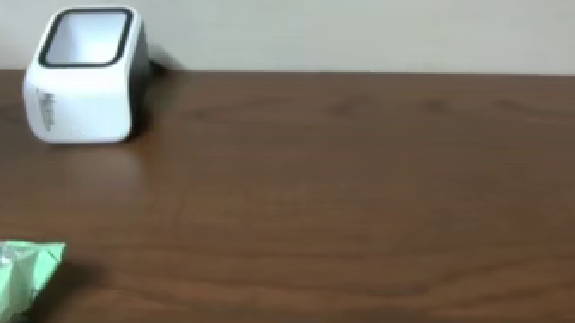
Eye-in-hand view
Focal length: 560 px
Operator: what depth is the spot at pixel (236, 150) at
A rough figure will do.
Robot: Approx. 0.47 m
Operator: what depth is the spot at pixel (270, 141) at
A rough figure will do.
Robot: Approx. 0.48 m
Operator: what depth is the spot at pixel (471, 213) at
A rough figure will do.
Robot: Approx. 0.39 m
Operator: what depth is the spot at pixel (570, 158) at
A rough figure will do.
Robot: Approx. 0.45 m
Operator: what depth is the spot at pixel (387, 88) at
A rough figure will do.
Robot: Approx. 0.57 m
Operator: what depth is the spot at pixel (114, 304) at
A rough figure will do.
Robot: Approx. 0.33 m
